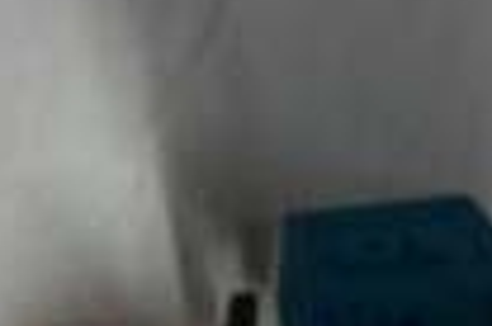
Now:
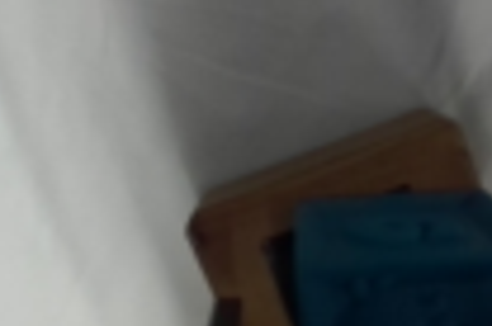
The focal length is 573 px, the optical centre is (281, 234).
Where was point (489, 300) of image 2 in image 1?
moved
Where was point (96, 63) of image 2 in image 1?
out of view
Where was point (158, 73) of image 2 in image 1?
out of view
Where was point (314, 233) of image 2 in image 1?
moved
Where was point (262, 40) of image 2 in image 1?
out of view
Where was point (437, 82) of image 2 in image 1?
out of view
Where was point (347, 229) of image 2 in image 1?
moved
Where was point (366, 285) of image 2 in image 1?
moved
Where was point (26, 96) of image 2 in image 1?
out of view
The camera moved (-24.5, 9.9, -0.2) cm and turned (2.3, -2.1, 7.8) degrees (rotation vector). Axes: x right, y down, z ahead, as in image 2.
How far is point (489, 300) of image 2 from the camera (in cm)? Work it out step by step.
Match in image 1: it moved, so can't triangulate
Estimated depth ≈ 12.4 cm
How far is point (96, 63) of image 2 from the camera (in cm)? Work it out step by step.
Match in image 1: out of view, so can't triangulate
Estimated depth ≈ 19.4 cm
